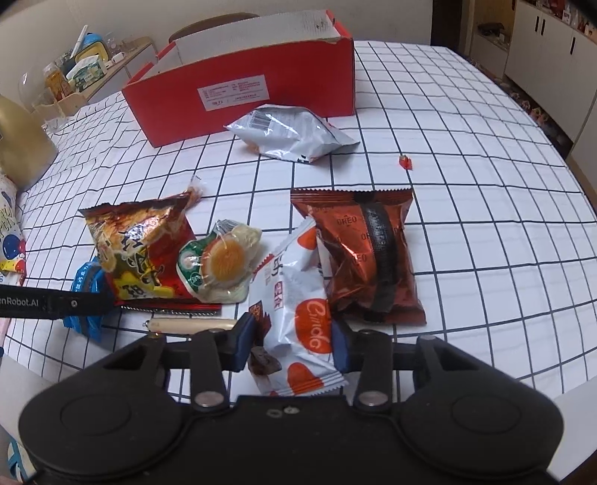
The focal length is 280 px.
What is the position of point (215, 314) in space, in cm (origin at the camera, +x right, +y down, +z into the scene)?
(-5.9, 4.6, 20.2)

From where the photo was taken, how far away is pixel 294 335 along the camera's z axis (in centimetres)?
11.8

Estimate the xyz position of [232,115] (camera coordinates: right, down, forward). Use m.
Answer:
(-0.074, -0.170, 0.306)

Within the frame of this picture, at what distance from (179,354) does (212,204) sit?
201 millimetres

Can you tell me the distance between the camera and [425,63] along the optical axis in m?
0.391

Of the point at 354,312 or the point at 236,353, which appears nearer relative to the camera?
the point at 236,353

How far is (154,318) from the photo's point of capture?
198 mm

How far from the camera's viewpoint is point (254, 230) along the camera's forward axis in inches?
8.33

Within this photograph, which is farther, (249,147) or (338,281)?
(249,147)

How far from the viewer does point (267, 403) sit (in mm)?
57

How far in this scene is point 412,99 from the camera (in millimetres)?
322

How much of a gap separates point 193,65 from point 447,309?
13.25 inches

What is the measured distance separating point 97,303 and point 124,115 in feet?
1.446

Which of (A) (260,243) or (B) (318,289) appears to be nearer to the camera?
(B) (318,289)

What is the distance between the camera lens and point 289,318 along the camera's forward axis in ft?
0.399

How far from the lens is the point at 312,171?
266mm

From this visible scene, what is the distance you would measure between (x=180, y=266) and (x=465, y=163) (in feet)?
0.968

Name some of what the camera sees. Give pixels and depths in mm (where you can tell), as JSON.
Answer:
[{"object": "open red box", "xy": [239, 93], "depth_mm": 277}, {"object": "gold vessel", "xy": [19, 142]}, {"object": "brown Oreo packet", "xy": [366, 261], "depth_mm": 151}, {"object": "egg-print pouch", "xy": [220, 261], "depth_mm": 189}]
